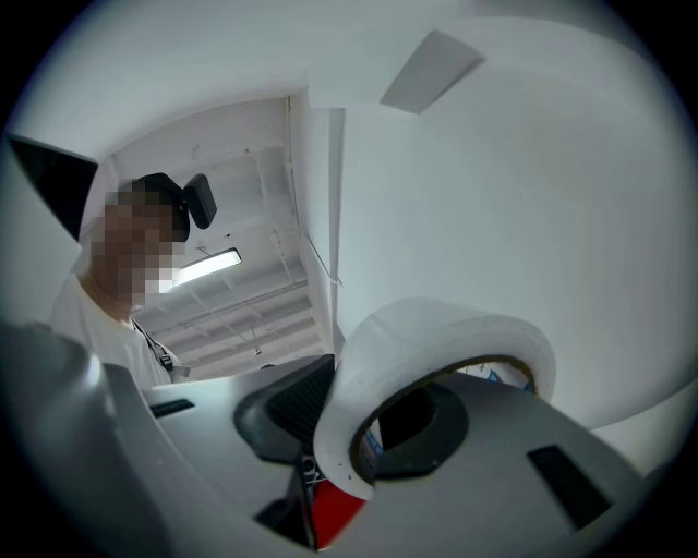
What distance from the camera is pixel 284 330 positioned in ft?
13.67

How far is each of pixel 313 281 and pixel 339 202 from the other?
67.51 inches

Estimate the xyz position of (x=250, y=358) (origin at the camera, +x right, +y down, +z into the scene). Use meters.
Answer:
(-2.930, 2.439, 4.140)

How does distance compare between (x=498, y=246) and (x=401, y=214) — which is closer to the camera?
(x=498, y=246)

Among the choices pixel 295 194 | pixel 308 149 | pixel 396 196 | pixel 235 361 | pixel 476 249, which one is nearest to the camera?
pixel 476 249

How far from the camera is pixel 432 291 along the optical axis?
59.3cm

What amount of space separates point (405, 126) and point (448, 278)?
52.2 centimetres

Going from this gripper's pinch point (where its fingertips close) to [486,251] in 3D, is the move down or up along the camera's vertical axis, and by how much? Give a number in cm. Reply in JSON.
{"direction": "up", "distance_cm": 11.6}

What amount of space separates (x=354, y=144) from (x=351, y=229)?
491mm

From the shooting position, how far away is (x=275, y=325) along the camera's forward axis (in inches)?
150.84

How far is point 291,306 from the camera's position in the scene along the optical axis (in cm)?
376.4

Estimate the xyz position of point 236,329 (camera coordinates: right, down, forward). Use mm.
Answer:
(-2596, 1241, 3240)

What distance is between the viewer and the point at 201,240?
167.2cm

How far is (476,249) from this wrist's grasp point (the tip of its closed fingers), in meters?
0.46

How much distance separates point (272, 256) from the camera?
100.54 inches

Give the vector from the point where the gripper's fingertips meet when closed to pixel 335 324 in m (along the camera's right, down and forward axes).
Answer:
(-0.203, 0.663, 2.251)

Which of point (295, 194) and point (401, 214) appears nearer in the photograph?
point (401, 214)

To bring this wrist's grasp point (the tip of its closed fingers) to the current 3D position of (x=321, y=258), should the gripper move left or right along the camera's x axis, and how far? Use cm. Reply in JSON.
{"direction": "left", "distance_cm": 29.5}

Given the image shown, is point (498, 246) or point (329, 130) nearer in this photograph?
point (498, 246)

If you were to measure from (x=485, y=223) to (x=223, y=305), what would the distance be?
3423 mm

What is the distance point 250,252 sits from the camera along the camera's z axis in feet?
7.48

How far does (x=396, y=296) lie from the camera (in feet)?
2.71

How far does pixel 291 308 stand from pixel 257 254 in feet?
5.75

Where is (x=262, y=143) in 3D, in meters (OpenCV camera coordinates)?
(-0.883, -1.340, 1.286)

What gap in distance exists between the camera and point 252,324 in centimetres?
342.5

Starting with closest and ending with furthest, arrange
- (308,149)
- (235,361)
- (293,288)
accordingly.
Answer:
1. (308,149)
2. (293,288)
3. (235,361)

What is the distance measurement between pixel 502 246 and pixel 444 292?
26.4cm
